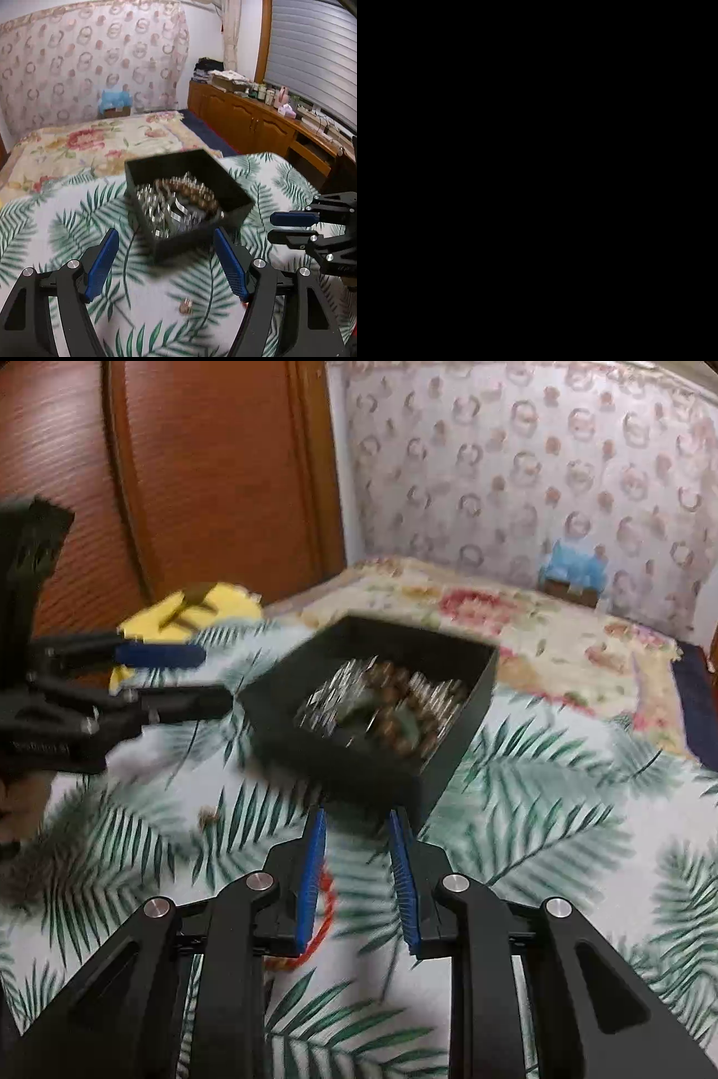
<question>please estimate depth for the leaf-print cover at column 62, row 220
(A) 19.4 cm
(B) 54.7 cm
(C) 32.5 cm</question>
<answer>(A) 19.4 cm</answer>
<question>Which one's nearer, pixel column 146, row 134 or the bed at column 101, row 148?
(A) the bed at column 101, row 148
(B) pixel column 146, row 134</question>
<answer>(A) the bed at column 101, row 148</answer>
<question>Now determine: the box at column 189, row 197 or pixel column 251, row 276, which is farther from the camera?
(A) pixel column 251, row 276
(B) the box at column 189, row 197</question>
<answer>(B) the box at column 189, row 197</answer>
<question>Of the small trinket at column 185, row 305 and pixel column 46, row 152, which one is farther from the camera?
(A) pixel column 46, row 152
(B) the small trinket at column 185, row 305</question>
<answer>(A) pixel column 46, row 152</answer>
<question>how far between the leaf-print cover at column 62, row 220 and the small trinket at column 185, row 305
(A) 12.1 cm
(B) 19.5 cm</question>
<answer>(B) 19.5 cm</answer>
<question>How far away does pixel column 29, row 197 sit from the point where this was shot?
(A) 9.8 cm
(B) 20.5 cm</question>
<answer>(B) 20.5 cm</answer>
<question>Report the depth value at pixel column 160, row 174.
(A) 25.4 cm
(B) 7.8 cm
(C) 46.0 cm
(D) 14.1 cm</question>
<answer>(A) 25.4 cm</answer>
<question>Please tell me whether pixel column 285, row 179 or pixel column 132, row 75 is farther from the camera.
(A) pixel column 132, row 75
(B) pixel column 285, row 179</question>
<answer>(A) pixel column 132, row 75</answer>
